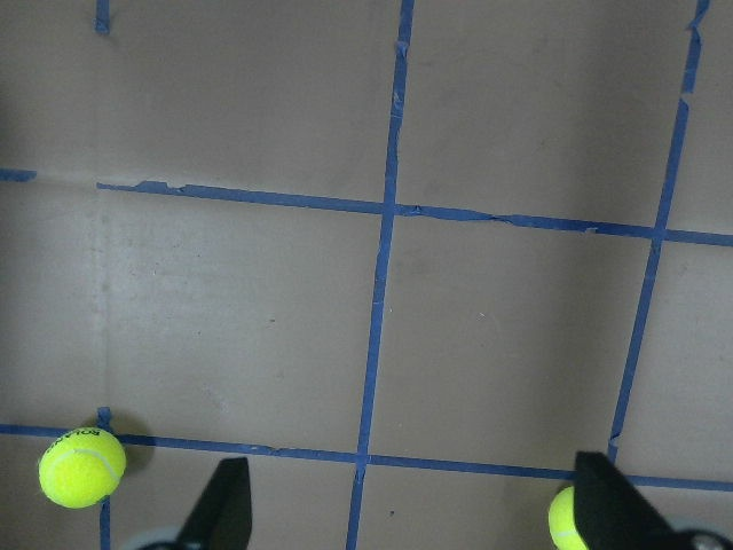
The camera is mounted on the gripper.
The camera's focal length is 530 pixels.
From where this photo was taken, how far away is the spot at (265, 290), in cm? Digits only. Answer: 47.1
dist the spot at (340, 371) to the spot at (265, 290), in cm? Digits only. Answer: 10.2
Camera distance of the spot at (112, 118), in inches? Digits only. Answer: 17.3
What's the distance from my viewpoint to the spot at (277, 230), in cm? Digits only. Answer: 46.0
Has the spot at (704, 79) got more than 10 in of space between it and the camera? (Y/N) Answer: Y.
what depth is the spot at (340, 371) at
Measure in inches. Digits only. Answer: 19.2
